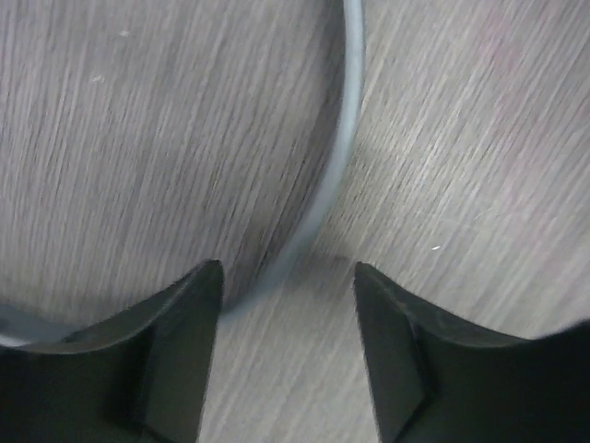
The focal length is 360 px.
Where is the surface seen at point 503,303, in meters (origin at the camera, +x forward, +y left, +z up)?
(0.160, -0.093, -0.035)

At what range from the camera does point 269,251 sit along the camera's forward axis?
161 mm

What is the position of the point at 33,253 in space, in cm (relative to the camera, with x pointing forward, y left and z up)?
(17.0, 12.4, -1.4)

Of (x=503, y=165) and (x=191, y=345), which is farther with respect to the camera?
(x=503, y=165)

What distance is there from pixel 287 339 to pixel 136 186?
0.098 metres

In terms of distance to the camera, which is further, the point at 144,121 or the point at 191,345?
the point at 144,121

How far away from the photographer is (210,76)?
0.141 meters

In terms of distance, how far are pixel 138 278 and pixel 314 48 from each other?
0.127m

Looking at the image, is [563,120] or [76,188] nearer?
[563,120]

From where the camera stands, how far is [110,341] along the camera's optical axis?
0.066 meters

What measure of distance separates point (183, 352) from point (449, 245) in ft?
0.377

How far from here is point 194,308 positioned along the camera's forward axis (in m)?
0.103

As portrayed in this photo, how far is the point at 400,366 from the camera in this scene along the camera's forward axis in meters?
0.087

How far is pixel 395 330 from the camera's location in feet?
0.297

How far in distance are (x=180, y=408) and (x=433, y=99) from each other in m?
0.134

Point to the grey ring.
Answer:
(346,138)

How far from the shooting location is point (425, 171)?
146 mm

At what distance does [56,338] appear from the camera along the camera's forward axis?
17.6 cm
